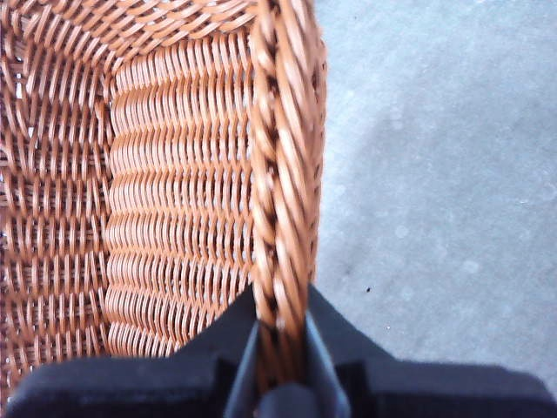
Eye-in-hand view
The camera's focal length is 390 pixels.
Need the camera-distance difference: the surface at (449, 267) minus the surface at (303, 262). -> 225 millimetres.
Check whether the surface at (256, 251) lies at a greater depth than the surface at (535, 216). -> No.
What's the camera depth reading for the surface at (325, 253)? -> 379 millimetres.
